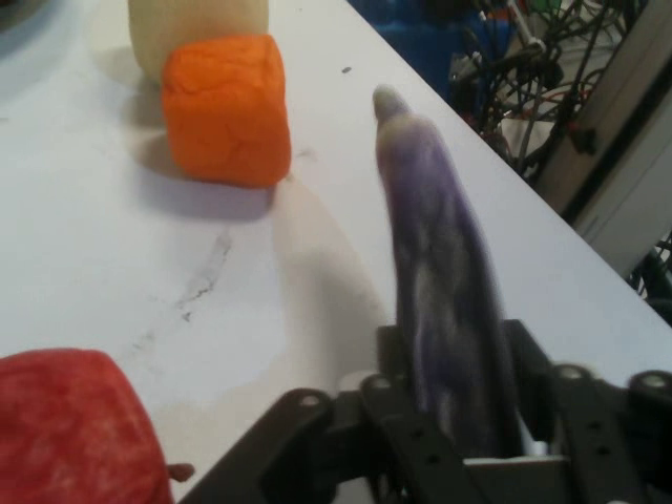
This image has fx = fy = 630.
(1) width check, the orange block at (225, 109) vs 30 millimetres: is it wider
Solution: Yes.
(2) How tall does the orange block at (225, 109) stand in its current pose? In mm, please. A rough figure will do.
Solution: 59 millimetres.
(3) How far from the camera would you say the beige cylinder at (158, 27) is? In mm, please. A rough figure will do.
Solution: 284 millimetres.
